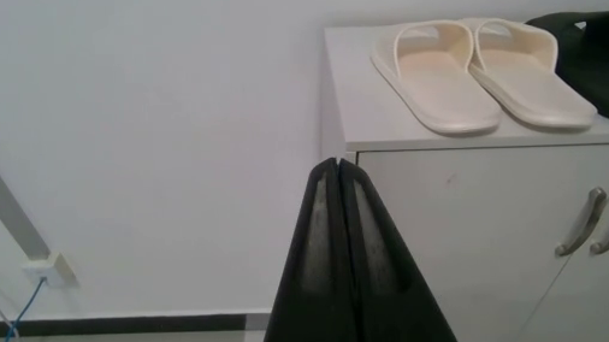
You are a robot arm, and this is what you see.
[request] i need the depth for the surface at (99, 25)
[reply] 57.3 cm.
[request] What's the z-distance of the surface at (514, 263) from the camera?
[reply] 46.4 cm.
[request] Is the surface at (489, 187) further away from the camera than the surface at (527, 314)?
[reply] No.
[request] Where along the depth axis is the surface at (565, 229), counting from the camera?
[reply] 43.3 cm.
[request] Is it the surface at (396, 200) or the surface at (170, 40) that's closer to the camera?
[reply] The surface at (396, 200).
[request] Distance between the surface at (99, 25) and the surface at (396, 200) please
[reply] 49.3 cm.
